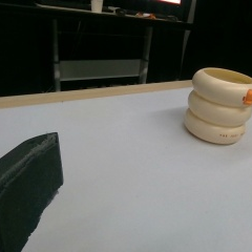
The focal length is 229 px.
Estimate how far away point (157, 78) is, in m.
2.370
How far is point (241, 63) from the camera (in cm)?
145.7
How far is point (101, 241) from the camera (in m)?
0.193
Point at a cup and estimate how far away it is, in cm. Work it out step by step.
Location: (220, 105)
Edges: (188, 98), (250, 114)
Size in pixels = √((250 - 188)² + (114 - 98)²) = 64 px
Physical size ≈ 9.6 cm
Distance = focal length · physical size / size in pixels = 229 · 9.6 / 64 = 34.4 cm
